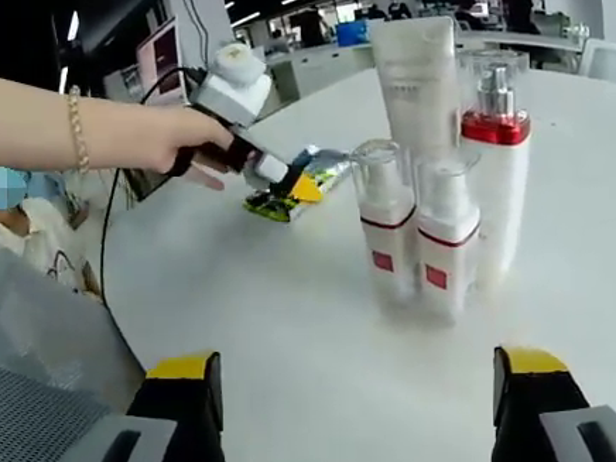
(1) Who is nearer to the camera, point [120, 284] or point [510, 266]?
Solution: point [510, 266]
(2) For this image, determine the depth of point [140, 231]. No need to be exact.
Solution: around 48 centimetres
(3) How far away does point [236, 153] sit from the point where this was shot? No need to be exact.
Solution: around 30 centimetres
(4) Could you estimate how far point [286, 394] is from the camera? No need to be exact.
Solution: around 19 centimetres
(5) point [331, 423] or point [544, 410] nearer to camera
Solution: point [544, 410]
